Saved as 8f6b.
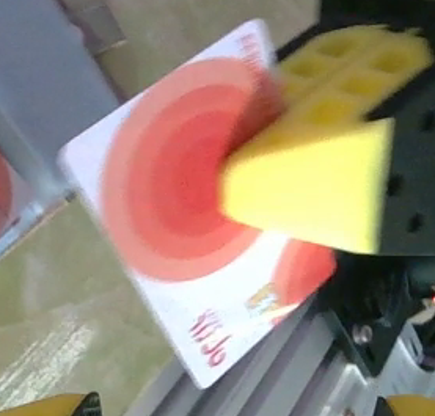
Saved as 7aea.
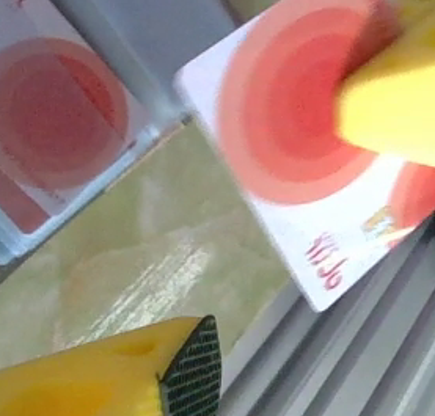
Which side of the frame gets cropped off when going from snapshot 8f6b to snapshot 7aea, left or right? Right
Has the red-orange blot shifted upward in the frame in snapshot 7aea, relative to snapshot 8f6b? Yes
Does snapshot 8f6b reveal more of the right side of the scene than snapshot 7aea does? Yes
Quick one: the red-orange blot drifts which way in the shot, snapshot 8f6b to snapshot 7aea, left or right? Right
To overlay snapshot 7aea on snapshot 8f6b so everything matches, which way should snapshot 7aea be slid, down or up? Down
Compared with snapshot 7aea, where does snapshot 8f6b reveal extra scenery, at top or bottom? Top
